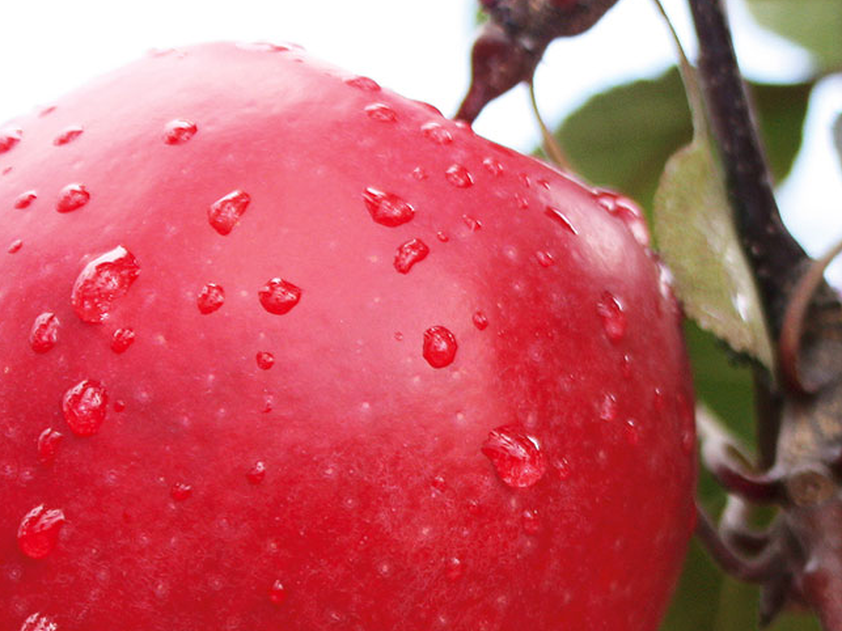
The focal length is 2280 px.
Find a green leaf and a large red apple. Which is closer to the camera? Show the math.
Green leaf: pixel (661, 128), depth ≈ 23.5 cm
Large red apple: pixel (215, 529), depth ≈ 16.3 cm
Compare the depths: 16.3 < 23.5
Answer: large red apple
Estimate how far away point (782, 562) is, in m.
0.19
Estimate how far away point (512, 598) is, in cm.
16.9
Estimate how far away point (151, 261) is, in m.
0.17
